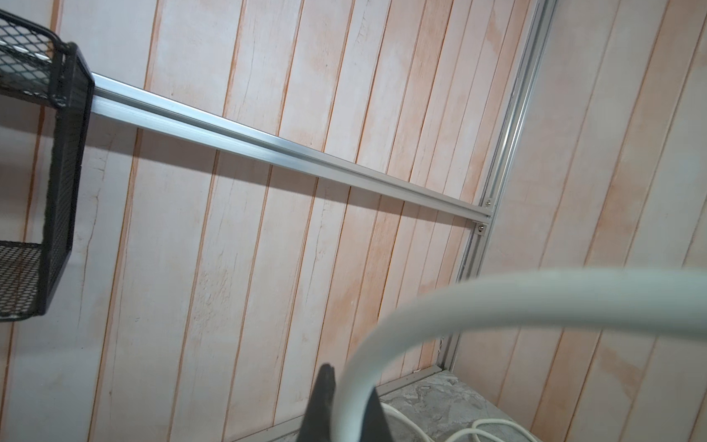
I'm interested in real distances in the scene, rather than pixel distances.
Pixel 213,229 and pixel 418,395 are 20 inches apart.
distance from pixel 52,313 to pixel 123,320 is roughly 2 inches
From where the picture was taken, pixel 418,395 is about 23 inches away.
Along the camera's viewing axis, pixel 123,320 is 12 inches out.
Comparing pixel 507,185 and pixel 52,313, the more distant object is pixel 507,185.
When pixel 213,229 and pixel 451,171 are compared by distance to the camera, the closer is pixel 213,229.
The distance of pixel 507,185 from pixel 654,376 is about 16 inches.
